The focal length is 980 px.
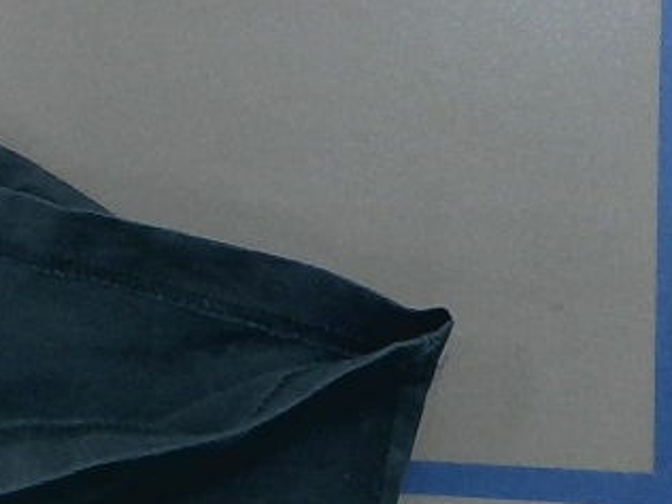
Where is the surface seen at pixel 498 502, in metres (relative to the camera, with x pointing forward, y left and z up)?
(0.291, -0.048, -0.073)

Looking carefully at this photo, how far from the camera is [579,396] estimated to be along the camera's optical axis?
292mm

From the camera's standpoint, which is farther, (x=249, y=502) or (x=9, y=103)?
(x=9, y=103)

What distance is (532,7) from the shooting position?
0.993 ft

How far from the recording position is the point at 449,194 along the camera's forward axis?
29.9 cm

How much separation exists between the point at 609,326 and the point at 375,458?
80mm

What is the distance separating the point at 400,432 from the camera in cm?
28.9

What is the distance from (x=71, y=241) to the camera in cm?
29.7

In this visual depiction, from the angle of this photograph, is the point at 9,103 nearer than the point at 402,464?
No

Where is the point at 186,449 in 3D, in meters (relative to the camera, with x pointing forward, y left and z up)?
(0.281, 0.042, -0.056)

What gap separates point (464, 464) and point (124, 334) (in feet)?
0.355

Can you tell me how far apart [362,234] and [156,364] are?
73mm

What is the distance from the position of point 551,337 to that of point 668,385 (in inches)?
1.44

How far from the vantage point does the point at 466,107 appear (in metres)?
0.301

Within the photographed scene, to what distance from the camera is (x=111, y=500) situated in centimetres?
28.7

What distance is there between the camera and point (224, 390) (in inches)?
11.44

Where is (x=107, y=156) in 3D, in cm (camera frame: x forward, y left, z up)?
(30.7, 7.1, 3.0)

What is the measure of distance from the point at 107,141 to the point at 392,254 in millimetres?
96

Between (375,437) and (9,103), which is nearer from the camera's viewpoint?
(375,437)

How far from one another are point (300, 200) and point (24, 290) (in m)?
0.088

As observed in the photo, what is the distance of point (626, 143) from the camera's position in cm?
29.7
